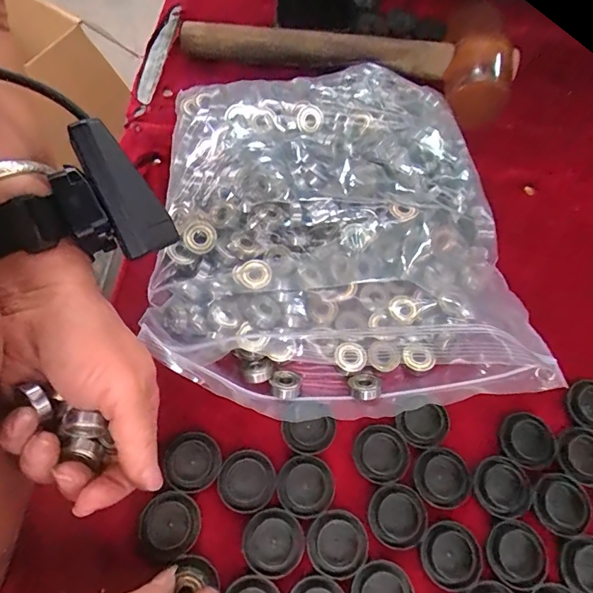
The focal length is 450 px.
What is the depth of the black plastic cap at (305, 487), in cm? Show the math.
Endpoints: (305, 456), (305, 519)
Physical span ≈ 3.6 cm
Span in the image = 519 - 456 = 63 px
Depth = focal length * physical span / span in the image = 450 * 3.6 / 63 = 25.7 cm
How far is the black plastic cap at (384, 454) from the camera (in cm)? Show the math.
Endpoints: (380, 424), (380, 484)
Physical span ≈ 3.6 cm
Span in the image = 484 - 424 = 60 px
Depth = focal length * physical span / span in the image = 450 * 3.6 / 60 = 27.0 cm
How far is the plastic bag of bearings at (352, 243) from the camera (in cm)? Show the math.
Endpoints: (139, 337), (540, 337)
Physical span ≈ 27.8 cm
Span in the image = 540 - 139 = 401 px
Depth = focal length * physical span / span in the image = 450 * 27.8 / 401 = 31.2 cm
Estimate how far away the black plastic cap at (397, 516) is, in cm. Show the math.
Endpoints: (397, 483), (397, 549)
Physical span ≈ 3.7 cm
Span in the image = 549 - 483 = 66 px
Depth = focal length * physical span / span in the image = 450 * 3.7 / 66 = 25.2 cm
